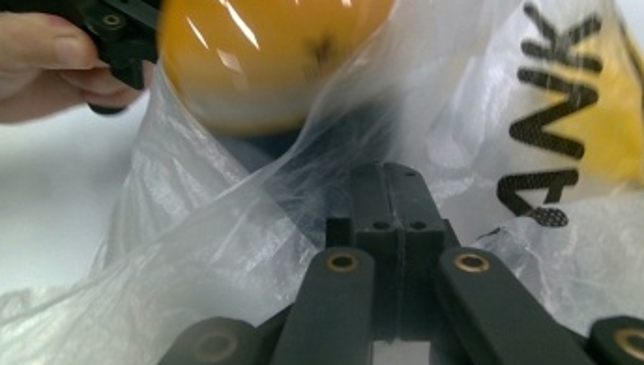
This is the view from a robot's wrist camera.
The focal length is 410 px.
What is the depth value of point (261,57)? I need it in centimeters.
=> Around 7.2 cm.
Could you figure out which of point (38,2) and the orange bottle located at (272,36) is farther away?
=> Point (38,2).
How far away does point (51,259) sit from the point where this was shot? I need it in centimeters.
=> The camera is 24.7 cm from point (51,259).
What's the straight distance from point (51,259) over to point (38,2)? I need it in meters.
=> Just about 0.148 m.
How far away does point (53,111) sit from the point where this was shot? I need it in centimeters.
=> Approximately 24.5 cm.
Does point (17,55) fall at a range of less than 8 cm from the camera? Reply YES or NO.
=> NO
